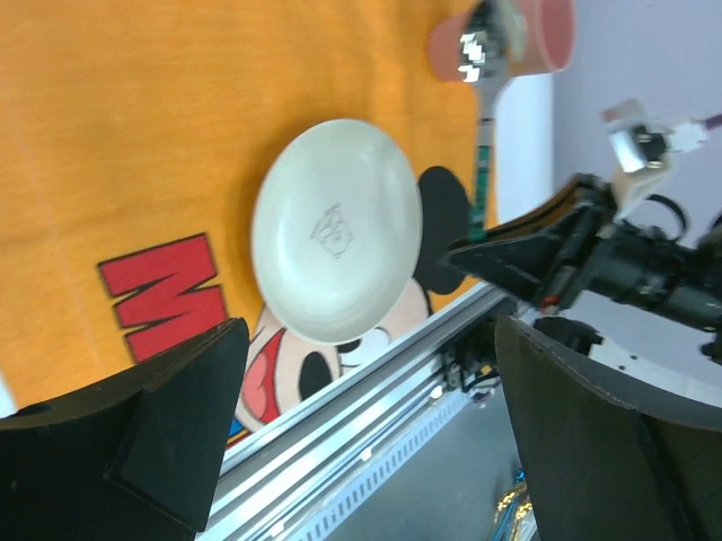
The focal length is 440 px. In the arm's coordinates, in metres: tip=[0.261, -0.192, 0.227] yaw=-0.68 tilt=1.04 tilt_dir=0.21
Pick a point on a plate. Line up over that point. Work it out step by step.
Plate: at (336, 216)
Going straight down, the gripper lands at: (145, 272)
Offset right in the picture ~ 0.169 m
Offset up in the picture ~ 0.035 m
Picture right, in the arm's axes = (cos(yaw), sin(yaw)) = (cos(-0.68), sin(-0.68)) = (0.778, -0.629)
Picture up, in the arm's axes = (-sin(yaw), cos(yaw)) = (0.629, 0.778)
Move = offset right * picture right + offset up * picture up = 0.169 * (0.778, -0.629) + 0.035 * (0.629, 0.778) = (0.153, -0.079) m
Target = tip + move = (0.261, -0.192) + (0.153, -0.079) = (0.414, -0.271) m
Distance to move = sqrt(0.153**2 + (-0.079)**2) = 0.172 m
Lined up already (within 0.02 m)? 0.172 >= 0.02, so no
